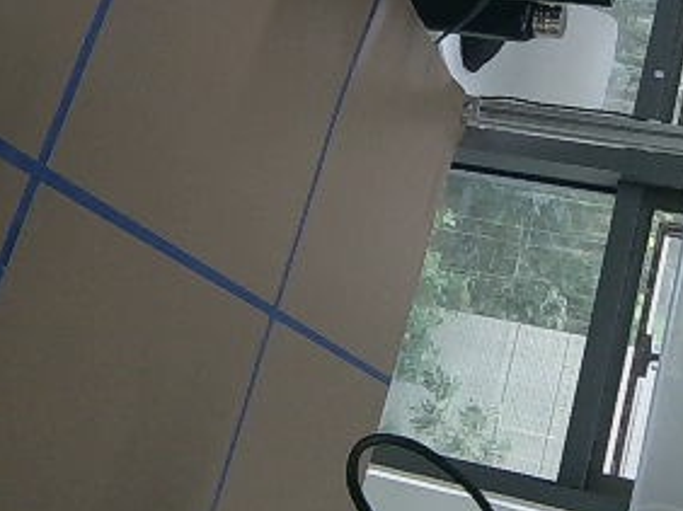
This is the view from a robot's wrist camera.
If I drew a straight line from the point at (219, 444) to the point at (102, 6), how long would it be?
[A] 44.7 centimeters [B] 23.2 centimeters

[A] 44.7 centimeters

how far apart the point at (500, 18) and the point at (49, 468)
[A] 159.0 centimeters [B] 47.5 centimeters [C] 86.9 centimeters [D] 290.7 centimeters

[C] 86.9 centimeters

Work out how far the point at (187, 3) is from the point at (311, 95).
[A] 24.5 centimeters [B] 98.5 centimeters [C] 49.2 centimeters

[A] 24.5 centimeters

Quick one: depth of the point at (187, 3)?
[A] 162.9 centimeters [B] 45.2 centimeters [C] 85.8 centimeters [D] 23.8 centimeters

[C] 85.8 centimeters

Give me the depth of the point at (500, 18).
[A] 144.9 centimeters [B] 90.2 centimeters

[A] 144.9 centimeters

What's the distance from my viewpoint to the point at (49, 468)?
[A] 315.7 centimeters [B] 162.0 centimeters [C] 42.7 centimeters [D] 83.1 centimeters

[D] 83.1 centimeters

How much farther than the point at (81, 3) is the point at (219, 444) from the camera?
[A] 16.7 centimeters [B] 31.2 centimeters

[B] 31.2 centimeters

